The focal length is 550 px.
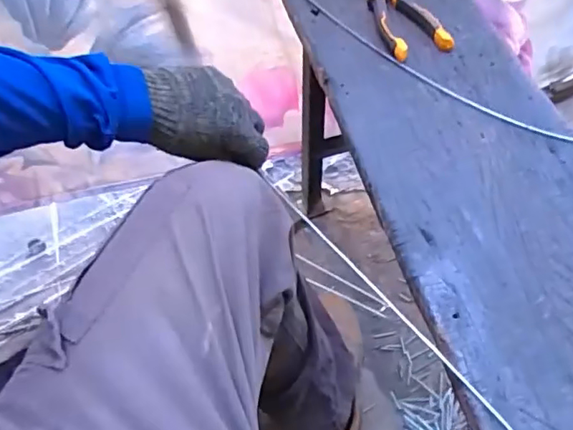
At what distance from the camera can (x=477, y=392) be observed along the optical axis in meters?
0.442

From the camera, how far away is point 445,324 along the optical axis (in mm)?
480

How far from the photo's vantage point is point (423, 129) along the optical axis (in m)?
0.614

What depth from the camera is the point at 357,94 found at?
0.659 meters

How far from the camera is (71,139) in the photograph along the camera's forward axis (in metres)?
0.485

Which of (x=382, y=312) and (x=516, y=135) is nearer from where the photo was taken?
(x=516, y=135)

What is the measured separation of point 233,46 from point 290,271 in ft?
1.975

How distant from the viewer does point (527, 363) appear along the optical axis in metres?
0.448

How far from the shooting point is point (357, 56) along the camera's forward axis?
0.693 meters

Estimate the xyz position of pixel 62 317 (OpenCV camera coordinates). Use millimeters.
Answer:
(-174, 82, 476)

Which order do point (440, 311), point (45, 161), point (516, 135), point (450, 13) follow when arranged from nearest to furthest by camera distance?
point (440, 311), point (516, 135), point (450, 13), point (45, 161)

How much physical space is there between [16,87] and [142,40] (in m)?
0.569

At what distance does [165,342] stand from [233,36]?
0.679m

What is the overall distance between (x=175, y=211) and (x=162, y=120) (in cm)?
8.5

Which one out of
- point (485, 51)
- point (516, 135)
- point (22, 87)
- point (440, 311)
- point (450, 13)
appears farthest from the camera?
point (450, 13)

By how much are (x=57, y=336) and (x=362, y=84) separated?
0.423 meters

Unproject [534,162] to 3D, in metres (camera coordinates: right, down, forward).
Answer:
(0.274, -0.058, 0.567)

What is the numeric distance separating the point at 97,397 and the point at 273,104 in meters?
0.738

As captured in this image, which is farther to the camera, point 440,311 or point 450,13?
point 450,13

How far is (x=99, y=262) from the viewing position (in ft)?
1.591

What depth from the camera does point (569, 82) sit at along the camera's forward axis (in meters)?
1.125

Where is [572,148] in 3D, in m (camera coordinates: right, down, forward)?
(0.320, -0.074, 0.568)

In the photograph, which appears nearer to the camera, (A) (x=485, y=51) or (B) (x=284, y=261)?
(B) (x=284, y=261)
